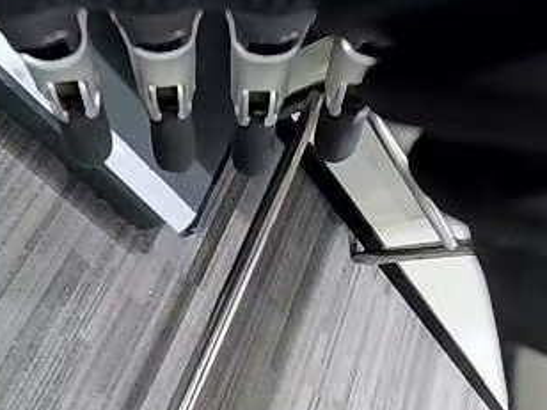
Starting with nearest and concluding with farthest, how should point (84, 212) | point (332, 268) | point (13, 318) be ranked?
1. point (13, 318)
2. point (84, 212)
3. point (332, 268)

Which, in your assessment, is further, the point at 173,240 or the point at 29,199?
the point at 173,240

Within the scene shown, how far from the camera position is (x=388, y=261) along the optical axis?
124.3 centimetres

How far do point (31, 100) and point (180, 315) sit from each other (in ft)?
1.346

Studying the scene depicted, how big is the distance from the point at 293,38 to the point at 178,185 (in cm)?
59.8

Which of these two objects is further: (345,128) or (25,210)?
(25,210)

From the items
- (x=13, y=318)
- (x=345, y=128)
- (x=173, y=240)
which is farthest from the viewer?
(x=173, y=240)

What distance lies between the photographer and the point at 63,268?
2.449 feet

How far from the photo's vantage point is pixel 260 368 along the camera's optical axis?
1002 millimetres

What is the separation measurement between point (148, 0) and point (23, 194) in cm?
71.6

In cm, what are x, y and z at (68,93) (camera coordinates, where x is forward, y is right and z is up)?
(14.2, -5.1, 2.7)

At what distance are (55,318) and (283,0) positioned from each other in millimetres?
735

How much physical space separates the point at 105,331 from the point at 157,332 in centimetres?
9.3

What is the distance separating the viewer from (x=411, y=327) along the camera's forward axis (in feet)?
4.759

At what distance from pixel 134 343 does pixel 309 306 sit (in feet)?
1.436

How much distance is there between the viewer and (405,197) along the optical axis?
113.7cm

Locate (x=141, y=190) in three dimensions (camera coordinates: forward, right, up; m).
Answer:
(0.685, -0.162, 0.015)

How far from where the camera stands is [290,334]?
1.081m

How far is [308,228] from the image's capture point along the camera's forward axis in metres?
1.180

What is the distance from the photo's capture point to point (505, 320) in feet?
0.208

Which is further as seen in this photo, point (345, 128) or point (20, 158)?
point (20, 158)

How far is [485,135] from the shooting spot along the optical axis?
54mm

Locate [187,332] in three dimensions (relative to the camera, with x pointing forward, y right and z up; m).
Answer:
(0.889, -0.141, -0.210)
